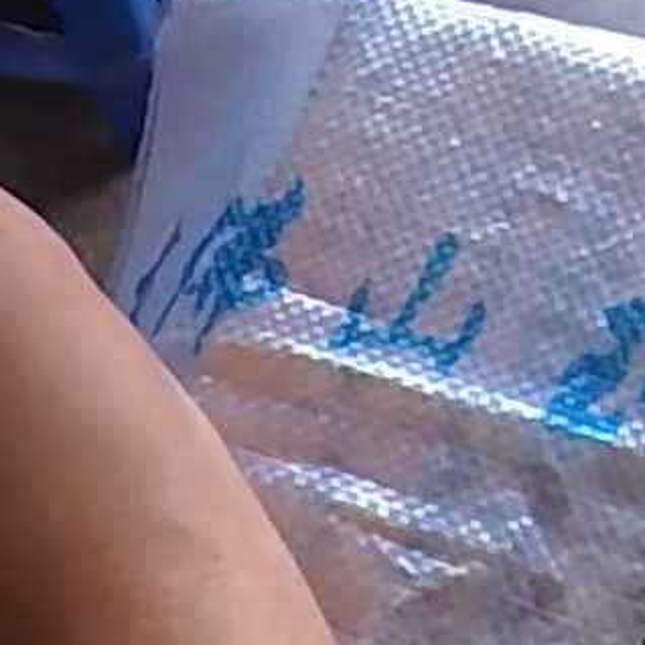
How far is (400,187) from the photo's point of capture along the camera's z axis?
1.189 feet

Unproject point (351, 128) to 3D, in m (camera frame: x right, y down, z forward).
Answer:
(0.009, -0.055, 0.371)

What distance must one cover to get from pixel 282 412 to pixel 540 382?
68 millimetres

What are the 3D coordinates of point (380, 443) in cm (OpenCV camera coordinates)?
(1.5, 3.1, 33.0)

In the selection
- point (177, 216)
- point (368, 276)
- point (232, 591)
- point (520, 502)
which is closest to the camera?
point (232, 591)

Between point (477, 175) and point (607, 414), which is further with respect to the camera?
point (477, 175)

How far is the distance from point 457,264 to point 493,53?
0.069 meters

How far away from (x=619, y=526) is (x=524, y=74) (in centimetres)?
13.7

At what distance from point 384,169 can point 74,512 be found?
0.151m

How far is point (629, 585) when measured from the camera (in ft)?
1.015

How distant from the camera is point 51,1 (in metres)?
1.089

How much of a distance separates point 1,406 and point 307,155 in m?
0.138

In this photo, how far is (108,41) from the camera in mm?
1128

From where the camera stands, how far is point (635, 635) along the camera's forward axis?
304mm

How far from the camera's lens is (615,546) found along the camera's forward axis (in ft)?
1.030

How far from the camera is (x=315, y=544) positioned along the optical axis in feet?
1.042

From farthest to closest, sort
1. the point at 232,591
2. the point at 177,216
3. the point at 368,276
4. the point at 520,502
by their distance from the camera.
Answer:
the point at 177,216
the point at 368,276
the point at 520,502
the point at 232,591

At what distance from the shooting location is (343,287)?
13.82 inches

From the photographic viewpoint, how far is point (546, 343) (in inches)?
13.33

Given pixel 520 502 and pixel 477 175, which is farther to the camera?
pixel 477 175

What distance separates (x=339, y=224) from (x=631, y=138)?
0.086m

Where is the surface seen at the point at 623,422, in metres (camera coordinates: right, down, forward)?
(0.078, 0.026, 0.327)

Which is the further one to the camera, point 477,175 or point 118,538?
point 477,175
